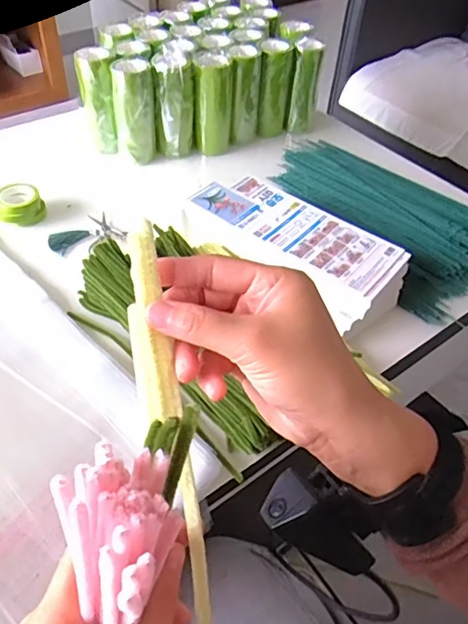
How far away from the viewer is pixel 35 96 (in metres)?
2.209

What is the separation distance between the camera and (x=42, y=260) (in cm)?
70.7

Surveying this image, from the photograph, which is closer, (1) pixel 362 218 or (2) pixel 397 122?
(1) pixel 362 218

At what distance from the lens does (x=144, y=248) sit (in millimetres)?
252

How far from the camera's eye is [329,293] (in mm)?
629

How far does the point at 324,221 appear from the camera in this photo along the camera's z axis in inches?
27.92

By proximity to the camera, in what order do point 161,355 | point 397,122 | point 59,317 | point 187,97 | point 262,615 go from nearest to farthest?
1. point 161,355
2. point 262,615
3. point 59,317
4. point 187,97
5. point 397,122

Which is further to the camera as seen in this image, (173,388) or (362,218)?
(362,218)

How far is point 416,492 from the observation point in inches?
10.02

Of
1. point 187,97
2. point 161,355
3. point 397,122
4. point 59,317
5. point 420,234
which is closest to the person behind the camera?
point 161,355

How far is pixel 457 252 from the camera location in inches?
29.31

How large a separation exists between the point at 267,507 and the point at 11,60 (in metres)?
2.518

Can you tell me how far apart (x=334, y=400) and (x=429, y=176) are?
0.803m

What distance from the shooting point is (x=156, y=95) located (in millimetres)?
841

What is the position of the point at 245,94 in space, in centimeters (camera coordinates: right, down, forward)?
(1.9, -37.0, 90.1)

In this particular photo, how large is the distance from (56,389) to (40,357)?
0.050 metres

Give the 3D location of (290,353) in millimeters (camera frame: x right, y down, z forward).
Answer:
(25, 19, 235)

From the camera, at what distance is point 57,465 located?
495 millimetres

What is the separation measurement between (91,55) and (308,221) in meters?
0.462

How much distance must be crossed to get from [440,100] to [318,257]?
122.3cm

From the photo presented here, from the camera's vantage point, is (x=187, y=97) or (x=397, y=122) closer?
(x=187, y=97)

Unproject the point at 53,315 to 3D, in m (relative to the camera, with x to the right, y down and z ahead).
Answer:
(-0.211, 0.005, 0.619)

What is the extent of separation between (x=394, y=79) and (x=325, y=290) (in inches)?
52.11
